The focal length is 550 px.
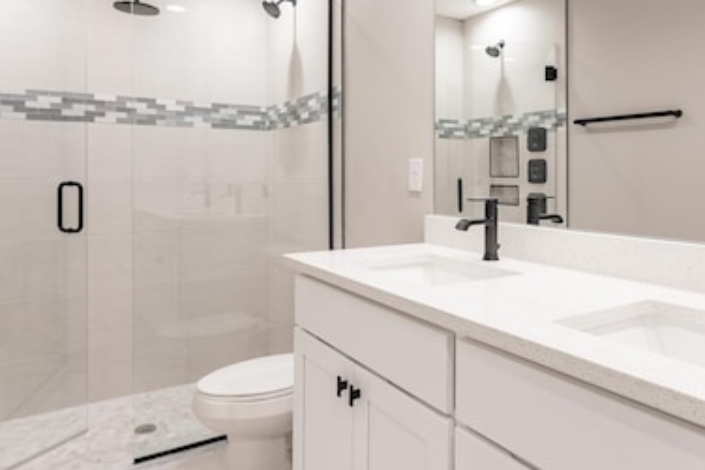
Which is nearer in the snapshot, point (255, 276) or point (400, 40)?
point (400, 40)

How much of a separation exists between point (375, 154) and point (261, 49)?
1046 mm

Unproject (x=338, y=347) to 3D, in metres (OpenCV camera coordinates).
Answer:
(-0.03, 0.29, 1.52)

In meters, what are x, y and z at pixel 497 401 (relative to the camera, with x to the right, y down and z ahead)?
(0.26, 0.29, 0.96)

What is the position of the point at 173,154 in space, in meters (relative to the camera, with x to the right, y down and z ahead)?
(-0.89, -0.42, 2.88)

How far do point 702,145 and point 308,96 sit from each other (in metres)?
2.02

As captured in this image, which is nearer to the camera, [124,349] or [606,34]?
[606,34]

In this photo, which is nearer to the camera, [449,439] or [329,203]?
[449,439]

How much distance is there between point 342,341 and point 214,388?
2.97 ft

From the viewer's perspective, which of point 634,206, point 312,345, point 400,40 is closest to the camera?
point 634,206

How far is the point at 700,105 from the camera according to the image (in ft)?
3.73

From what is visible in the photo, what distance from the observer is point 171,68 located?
2843 mm

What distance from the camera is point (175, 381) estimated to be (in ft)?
9.63

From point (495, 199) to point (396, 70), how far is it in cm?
77

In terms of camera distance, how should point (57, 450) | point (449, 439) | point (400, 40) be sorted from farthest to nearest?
point (57, 450)
point (400, 40)
point (449, 439)

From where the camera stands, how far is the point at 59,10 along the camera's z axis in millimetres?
2577

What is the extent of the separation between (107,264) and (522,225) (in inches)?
86.2

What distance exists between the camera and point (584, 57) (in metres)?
1.41

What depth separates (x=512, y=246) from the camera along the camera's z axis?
172 centimetres

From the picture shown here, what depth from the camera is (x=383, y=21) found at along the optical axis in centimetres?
224

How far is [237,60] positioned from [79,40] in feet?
2.36

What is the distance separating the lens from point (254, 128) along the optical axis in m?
2.98

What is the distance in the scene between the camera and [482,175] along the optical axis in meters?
1.85
